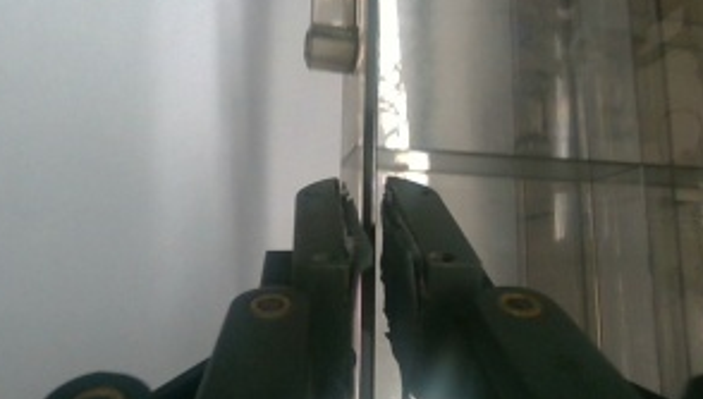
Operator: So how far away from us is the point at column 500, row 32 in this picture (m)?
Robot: 0.206 metres
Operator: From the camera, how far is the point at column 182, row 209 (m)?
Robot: 0.177 metres
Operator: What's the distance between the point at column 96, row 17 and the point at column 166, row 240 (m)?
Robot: 0.084 metres
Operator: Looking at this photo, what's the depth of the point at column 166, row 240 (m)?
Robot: 0.174 metres
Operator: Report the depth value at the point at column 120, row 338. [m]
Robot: 0.165 metres
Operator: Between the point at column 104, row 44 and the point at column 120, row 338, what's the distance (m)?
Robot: 0.102 metres
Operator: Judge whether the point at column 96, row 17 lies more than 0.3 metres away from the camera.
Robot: no
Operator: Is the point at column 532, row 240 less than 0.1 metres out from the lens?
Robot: no
